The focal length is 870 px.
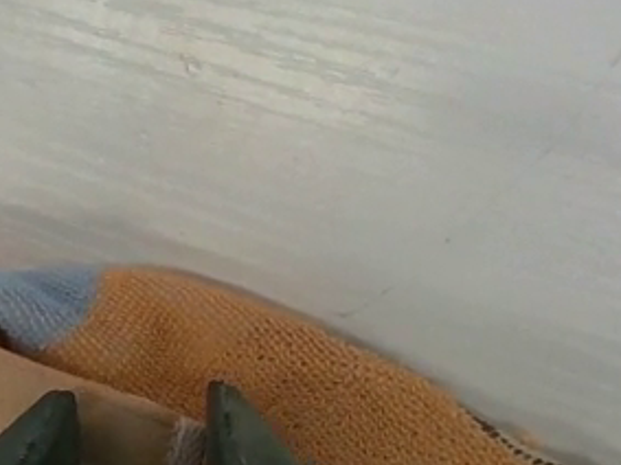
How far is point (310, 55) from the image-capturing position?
167mm

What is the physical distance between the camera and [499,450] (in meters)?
0.156

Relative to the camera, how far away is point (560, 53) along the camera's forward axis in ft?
0.523

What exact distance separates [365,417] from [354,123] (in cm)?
5.4

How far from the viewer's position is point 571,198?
0.162 meters

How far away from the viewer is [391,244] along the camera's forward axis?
168 millimetres

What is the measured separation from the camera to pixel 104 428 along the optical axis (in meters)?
0.148

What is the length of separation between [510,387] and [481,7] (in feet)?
0.225

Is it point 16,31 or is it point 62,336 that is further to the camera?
point 16,31

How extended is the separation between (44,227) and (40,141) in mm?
18

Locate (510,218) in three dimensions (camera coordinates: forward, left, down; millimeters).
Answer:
(164, -35, -2)

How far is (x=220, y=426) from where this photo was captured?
12.2 centimetres

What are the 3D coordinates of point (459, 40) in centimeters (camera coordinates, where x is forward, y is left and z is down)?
(16.2, -2.6, -3.4)

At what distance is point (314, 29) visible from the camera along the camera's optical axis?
6.53 inches

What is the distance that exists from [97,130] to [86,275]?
0.034m

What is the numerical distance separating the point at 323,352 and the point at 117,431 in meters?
0.040

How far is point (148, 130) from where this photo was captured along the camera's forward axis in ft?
0.569

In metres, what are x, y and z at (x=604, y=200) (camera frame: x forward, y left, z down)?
(0.161, -0.050, -0.005)

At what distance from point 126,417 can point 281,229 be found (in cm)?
4.8
